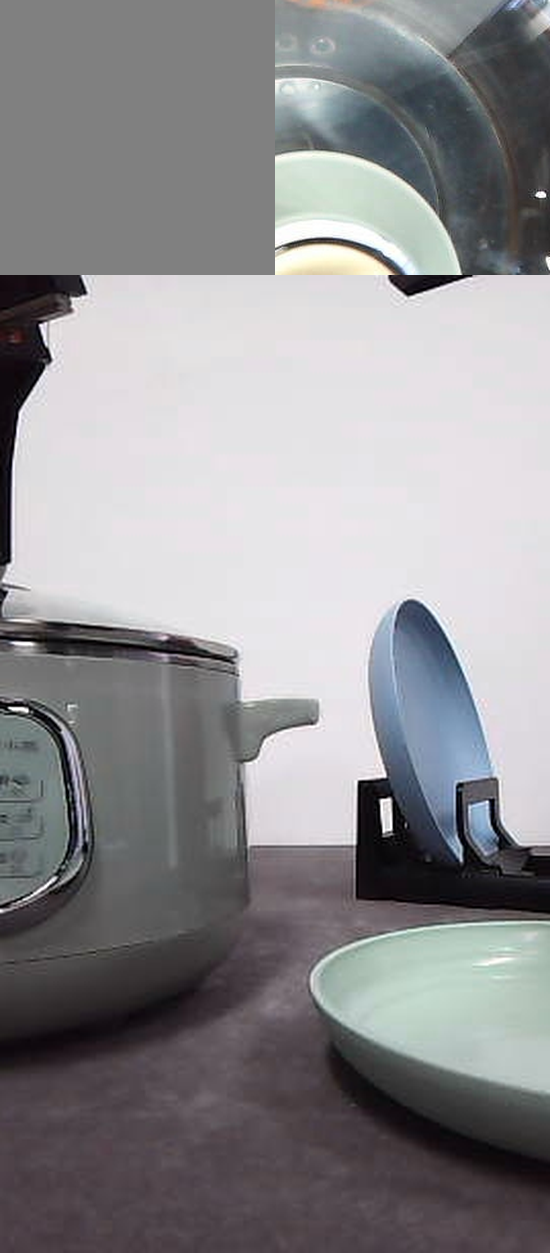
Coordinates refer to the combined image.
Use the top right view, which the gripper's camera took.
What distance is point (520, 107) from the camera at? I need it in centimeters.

About 23.1 cm from the camera.

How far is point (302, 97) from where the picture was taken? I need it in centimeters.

26.5 cm.

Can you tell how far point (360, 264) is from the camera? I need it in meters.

Around 0.109 m.

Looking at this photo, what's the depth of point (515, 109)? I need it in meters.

The camera is 0.237 m from point (515, 109).

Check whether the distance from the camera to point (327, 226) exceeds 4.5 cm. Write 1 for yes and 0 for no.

1

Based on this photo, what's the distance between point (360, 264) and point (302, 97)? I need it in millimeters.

About 167 mm apart.

